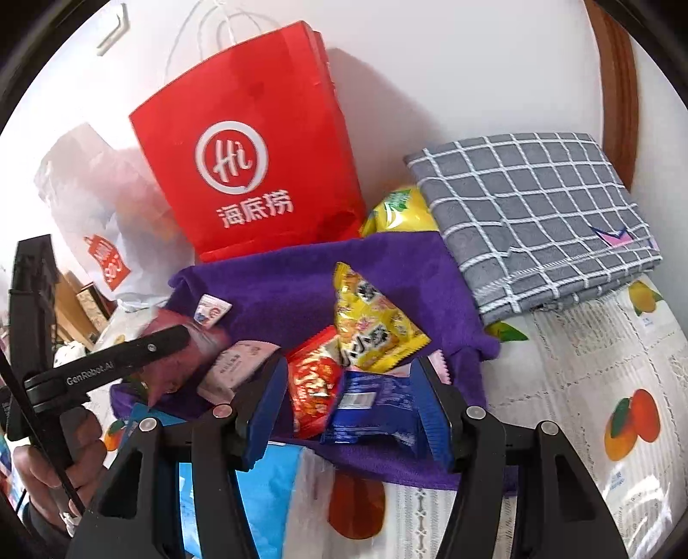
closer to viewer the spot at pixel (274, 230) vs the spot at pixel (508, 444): The spot at pixel (508, 444)
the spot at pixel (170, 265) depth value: 320 millimeters
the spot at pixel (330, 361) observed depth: 180 millimeters
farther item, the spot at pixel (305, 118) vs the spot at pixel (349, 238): The spot at pixel (349, 238)
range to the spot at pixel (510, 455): 60 millimeters
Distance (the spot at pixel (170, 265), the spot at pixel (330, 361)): 297 millimeters
